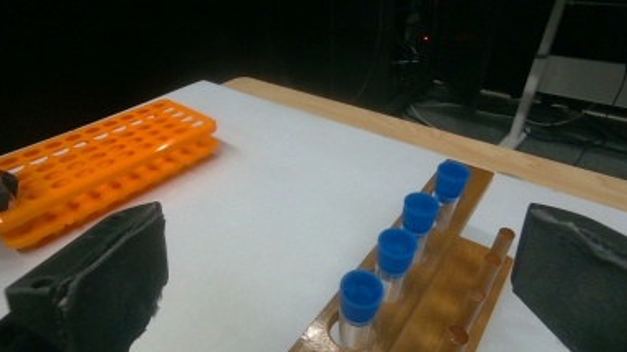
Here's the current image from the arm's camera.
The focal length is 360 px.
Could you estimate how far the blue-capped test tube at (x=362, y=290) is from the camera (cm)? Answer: 13.8 cm
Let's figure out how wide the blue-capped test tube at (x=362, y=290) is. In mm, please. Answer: 13 mm
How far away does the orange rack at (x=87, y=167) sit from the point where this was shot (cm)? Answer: 35.9 cm
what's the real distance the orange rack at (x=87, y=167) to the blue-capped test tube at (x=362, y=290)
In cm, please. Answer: 33.4 cm
